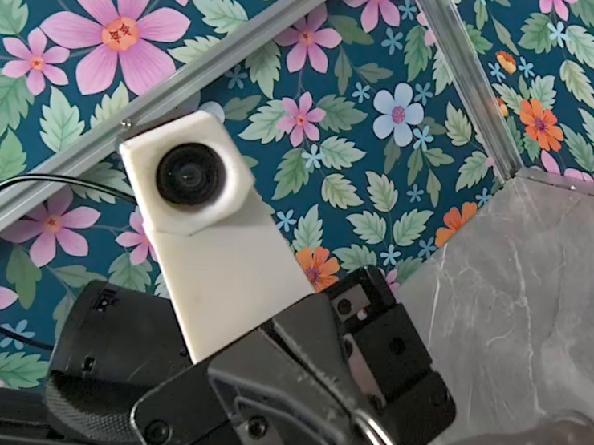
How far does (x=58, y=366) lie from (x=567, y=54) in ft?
2.014

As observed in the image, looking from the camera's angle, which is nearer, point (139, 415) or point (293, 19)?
point (139, 415)

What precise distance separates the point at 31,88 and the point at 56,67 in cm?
3.4

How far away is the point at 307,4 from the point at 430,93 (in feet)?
0.772

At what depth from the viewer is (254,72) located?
0.752 meters

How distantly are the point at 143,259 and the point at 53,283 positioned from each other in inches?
3.96

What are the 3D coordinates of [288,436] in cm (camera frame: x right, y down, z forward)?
(-0.1, 6.5, 18.0)

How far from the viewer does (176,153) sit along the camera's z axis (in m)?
0.189

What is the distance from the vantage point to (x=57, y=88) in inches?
27.35

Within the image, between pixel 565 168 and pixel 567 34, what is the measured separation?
221mm

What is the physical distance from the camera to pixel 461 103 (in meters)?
0.853

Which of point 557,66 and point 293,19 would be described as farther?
point 293,19

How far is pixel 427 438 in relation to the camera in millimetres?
199

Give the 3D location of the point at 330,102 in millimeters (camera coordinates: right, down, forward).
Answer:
(57, -163, 792)

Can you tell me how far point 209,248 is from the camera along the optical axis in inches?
8.20

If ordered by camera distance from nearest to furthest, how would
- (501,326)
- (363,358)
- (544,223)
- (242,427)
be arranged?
(242,427), (363,358), (501,326), (544,223)

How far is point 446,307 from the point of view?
0.695 m

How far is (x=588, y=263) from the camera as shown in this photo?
58.8 centimetres

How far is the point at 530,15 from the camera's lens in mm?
639

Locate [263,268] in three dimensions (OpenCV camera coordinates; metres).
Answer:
(-0.010, 0.017, 0.221)

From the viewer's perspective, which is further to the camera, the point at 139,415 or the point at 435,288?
the point at 435,288

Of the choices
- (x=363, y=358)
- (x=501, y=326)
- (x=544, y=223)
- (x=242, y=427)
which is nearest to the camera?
(x=242, y=427)

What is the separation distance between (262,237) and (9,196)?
0.549m
